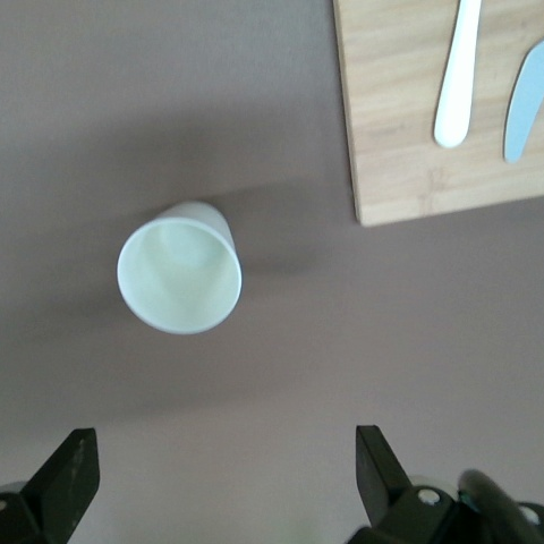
> what in-plane offset gets the end effector aligned with the cup located at (x=178, y=265) in the wrist cam view
Options: 4.6 centimeters right, 4.5 centimeters down | 4.6 centimeters right, 4.5 centimeters up | 4.6 centimeters left, 4.5 centimeters down | 4.6 centimeters left, 4.5 centimeters up
4.6 centimeters left, 4.5 centimeters up
> Quick check: fingertips to the cup located at (x=178, y=265), along the approach axis, how far?
Options: 74.9 centimeters | 36.9 centimeters | 18.2 centimeters | 8.9 centimeters
18.2 centimeters
> What's the gripper-frame vertical offset between the gripper's line and the cutting board located at (x=394, y=42)?
Options: 19.3 centimeters up | 19.3 centimeters down
19.3 centimeters up
> How far do the fingertips need to slide left or right to match up with the grey knife located at (x=541, y=62)?
Options: 19.8 centimeters right | 19.8 centimeters left
19.8 centimeters right
> Which way is the cutting board located at (x=394, y=42) from the fingertips, left or right, and how far?
Options: 10.1 centimeters right | 10.1 centimeters left
10.1 centimeters right
